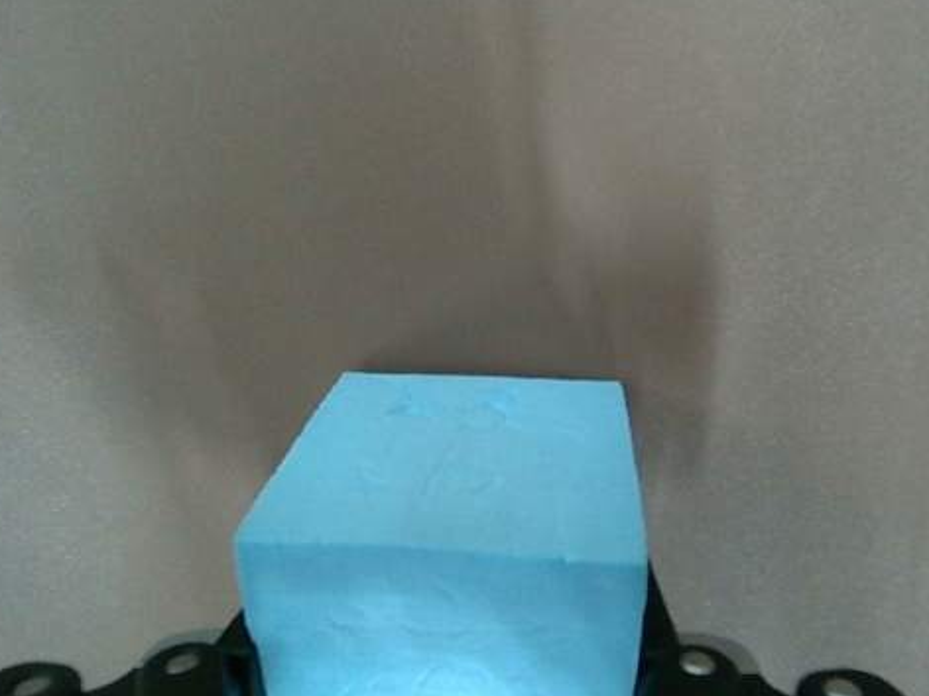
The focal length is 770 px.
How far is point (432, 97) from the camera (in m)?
0.147
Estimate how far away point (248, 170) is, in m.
0.156
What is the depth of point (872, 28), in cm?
13.2
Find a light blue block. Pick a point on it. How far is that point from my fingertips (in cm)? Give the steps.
Where the fingertips would meet: at (464, 619), depth ≈ 16.4 cm
Light blue block: at (441, 547), depth ≈ 10.8 cm
Ahead = object depth - fingertip depth = 10.8 - 16.4 = -5.6 cm
Right of the fingertips ≈ 0.0 cm
Down from the fingertips ≈ -3.1 cm
Distance = √(ahead² + right² + down²) = √((-5.6)² + 0.0² + (-3.1)²) = 6.4 cm
